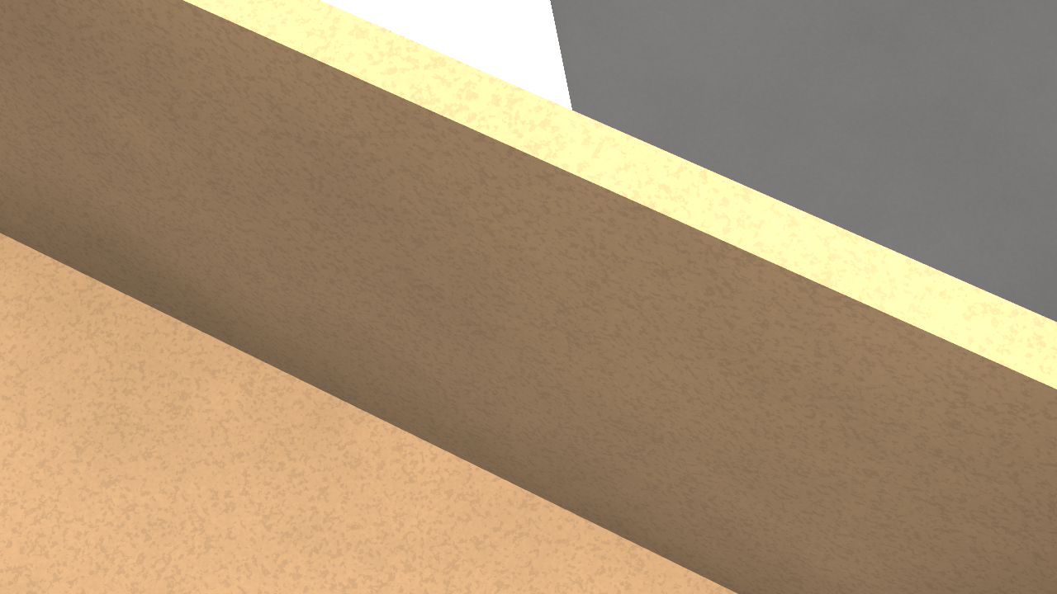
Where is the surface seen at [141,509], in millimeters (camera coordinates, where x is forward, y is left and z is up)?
(309, 71, -39)

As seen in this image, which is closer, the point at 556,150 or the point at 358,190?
the point at 556,150

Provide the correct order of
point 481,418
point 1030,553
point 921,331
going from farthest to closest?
1. point 481,418
2. point 1030,553
3. point 921,331

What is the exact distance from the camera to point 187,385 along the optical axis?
0.320 m

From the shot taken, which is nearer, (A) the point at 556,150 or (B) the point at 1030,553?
(A) the point at 556,150

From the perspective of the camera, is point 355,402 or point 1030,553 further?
point 355,402

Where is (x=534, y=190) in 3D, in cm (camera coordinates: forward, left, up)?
(21.5, -0.1, 1.4)

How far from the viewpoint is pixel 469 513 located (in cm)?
31.0

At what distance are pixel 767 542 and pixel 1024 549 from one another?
0.172 feet

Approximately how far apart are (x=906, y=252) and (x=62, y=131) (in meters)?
0.168

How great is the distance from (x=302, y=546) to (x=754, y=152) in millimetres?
125

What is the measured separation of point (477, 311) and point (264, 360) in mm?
80

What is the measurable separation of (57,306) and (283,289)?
0.065 m

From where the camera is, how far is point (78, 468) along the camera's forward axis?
31.2cm

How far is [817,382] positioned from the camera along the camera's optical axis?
0.221 metres

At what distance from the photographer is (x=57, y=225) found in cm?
31.5

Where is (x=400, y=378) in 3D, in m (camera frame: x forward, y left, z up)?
(0.295, 0.023, -0.014)

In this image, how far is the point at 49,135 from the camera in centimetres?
27.9

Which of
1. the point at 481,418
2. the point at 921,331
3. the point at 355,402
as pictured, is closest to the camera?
the point at 921,331

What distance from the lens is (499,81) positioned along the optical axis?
0.213 metres

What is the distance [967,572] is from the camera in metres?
0.248

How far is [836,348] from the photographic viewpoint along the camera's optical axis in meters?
0.212

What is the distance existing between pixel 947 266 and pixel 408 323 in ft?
0.410
